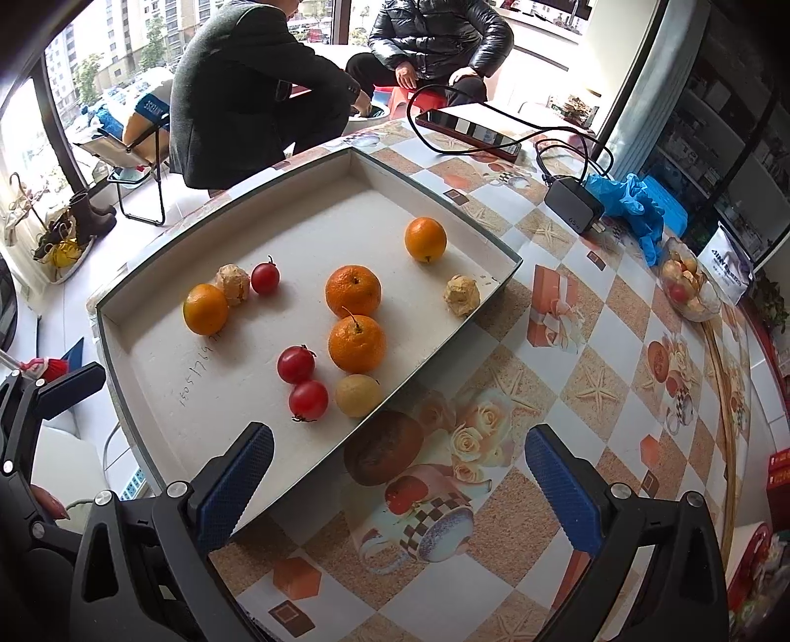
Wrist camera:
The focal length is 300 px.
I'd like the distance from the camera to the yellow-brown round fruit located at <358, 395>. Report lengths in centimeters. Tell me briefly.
Close to 16.9 centimetres.
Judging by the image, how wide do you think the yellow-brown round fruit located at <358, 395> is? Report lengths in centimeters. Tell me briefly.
Roughly 2.8 centimetres.
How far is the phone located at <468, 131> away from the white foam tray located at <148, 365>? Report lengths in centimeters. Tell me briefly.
I get 49.0 centimetres.
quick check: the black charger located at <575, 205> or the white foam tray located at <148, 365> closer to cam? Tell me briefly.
The white foam tray is closest.
